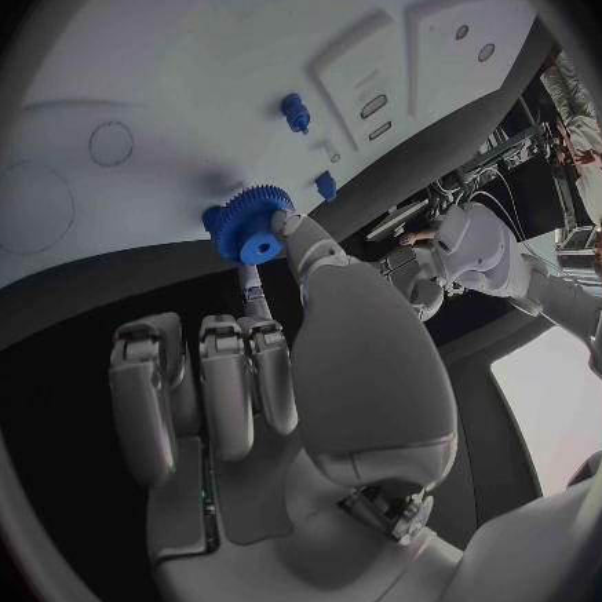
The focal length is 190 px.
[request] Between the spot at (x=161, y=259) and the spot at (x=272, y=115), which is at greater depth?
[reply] the spot at (x=161, y=259)
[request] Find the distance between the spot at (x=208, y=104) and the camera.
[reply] 3 inches
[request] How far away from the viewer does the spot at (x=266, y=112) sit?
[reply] 4 inches
